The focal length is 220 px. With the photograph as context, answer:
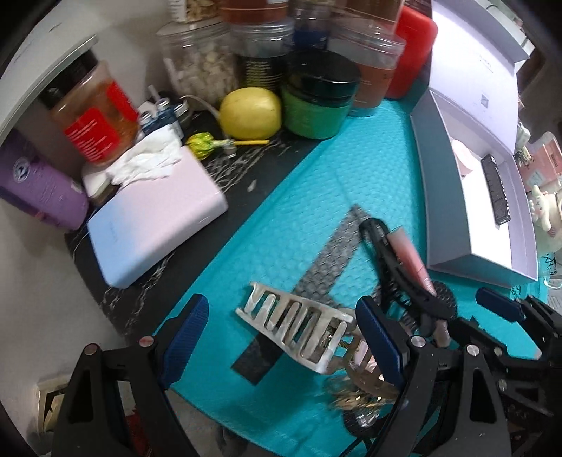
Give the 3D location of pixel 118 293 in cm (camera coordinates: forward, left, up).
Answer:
(15.2, 14.7, -5.0)

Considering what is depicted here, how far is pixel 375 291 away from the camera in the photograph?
165 millimetres

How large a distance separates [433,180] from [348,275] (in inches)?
5.61

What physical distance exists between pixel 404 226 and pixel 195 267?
0.630 feet

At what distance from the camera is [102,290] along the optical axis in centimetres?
15.1

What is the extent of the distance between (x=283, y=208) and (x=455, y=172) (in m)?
0.170

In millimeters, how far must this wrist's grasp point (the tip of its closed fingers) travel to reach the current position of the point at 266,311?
24

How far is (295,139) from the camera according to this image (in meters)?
0.205

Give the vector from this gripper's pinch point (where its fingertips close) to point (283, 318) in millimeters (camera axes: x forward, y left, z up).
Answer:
(12, -3, -21)

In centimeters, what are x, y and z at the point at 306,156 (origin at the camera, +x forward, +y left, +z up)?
(19.9, -2.5, 7.9)

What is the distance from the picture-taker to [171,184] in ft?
0.490

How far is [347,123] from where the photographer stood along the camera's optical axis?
21.6 cm

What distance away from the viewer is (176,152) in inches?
6.06

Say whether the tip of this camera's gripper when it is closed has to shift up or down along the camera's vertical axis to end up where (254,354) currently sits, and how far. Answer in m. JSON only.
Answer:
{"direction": "down", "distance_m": 0.053}

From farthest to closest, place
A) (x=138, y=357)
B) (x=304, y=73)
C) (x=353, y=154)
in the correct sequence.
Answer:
(x=353, y=154) → (x=304, y=73) → (x=138, y=357)

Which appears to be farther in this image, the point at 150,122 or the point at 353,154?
the point at 353,154

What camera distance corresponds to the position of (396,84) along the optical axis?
0.685 feet

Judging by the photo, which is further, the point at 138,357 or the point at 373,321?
the point at 373,321

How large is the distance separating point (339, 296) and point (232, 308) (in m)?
0.084

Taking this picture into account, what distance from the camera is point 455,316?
0.162 metres

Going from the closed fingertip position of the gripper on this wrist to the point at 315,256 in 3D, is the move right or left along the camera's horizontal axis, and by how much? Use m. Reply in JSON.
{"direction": "right", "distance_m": 0.029}

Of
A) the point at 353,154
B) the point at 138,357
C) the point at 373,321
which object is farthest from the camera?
the point at 353,154

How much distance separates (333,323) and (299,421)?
9.9cm

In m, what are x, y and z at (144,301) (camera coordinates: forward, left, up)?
(0.152, 0.115, -0.054)

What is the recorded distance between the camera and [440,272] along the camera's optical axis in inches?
6.88

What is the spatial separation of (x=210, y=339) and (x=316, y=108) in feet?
0.690
